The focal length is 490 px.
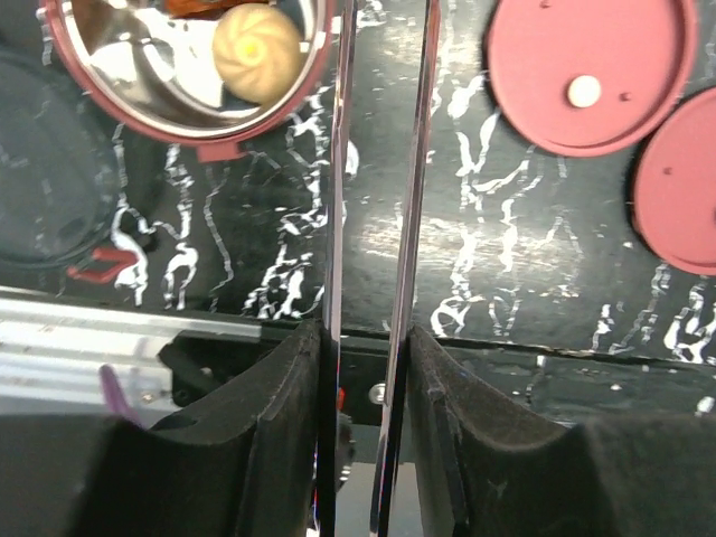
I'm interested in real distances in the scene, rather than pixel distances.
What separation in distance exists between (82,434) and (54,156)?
0.385m

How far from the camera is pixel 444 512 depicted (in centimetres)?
6.8

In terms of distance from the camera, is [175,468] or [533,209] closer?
[175,468]

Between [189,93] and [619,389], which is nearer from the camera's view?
[189,93]

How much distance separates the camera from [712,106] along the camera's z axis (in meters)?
0.348

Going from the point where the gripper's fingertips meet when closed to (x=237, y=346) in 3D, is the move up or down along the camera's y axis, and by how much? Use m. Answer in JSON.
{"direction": "down", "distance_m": 0.046}

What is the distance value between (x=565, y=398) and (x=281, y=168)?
0.317 meters

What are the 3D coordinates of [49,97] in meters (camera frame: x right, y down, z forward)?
(-0.207, -0.115, 0.328)

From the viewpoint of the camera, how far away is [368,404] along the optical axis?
42.3 centimetres

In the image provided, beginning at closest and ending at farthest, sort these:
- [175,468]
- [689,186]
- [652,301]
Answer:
[175,468]
[689,186]
[652,301]

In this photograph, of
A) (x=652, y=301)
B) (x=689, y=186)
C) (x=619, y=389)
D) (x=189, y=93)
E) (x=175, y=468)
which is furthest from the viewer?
(x=619, y=389)

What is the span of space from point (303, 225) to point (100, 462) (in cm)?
34.6

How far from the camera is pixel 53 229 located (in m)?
0.365

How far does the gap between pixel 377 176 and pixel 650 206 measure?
0.215 metres

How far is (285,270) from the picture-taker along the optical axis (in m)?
0.386

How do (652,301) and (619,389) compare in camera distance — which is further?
(619,389)

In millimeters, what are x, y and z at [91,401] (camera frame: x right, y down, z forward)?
(-231, 115, 420)

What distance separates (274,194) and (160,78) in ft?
0.358

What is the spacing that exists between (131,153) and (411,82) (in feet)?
0.690

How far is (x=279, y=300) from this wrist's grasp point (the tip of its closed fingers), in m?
0.253

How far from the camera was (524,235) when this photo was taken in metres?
0.380

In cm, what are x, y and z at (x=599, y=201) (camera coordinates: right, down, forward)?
(18.9, -5.2, 37.3)

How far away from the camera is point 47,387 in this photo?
416mm

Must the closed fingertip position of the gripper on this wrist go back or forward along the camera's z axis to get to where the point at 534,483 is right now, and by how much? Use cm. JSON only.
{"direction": "back", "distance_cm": 10.7}

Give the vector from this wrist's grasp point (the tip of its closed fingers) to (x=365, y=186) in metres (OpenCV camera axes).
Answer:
(0.004, -0.081, 0.217)

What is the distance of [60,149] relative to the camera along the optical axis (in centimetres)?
34.8

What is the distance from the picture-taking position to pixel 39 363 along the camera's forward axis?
40.9 cm
